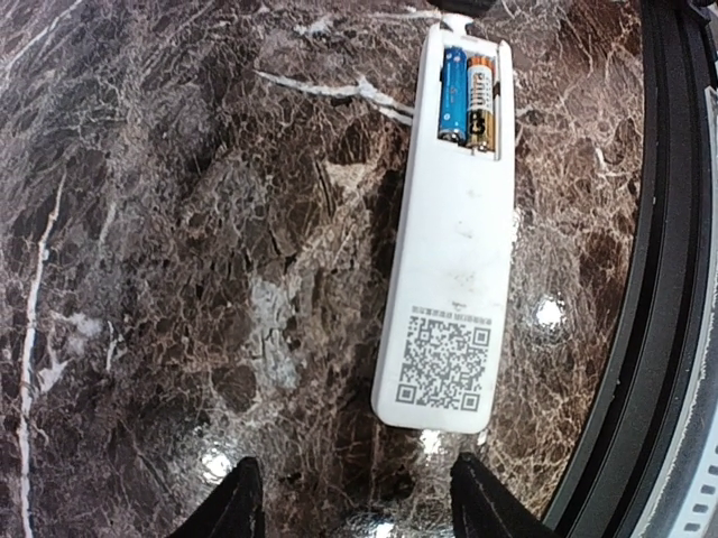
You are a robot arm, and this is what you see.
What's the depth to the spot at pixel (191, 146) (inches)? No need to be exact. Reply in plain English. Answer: 5 in, roughly.
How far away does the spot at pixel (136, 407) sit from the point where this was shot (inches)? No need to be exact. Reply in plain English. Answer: 5 in or so.
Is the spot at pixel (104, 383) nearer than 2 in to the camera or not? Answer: No.
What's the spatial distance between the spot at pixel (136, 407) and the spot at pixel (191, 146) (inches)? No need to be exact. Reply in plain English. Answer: I'd say 4 in.
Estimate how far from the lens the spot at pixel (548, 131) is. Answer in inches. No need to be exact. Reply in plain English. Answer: The depth is 6 in.
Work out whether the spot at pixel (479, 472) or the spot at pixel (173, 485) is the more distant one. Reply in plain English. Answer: Looks like the spot at pixel (173, 485).
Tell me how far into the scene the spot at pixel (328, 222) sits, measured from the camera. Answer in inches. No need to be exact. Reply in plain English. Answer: Around 5 in.
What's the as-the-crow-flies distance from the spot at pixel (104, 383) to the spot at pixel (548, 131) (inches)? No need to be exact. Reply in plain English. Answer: Straight line: 8 in.
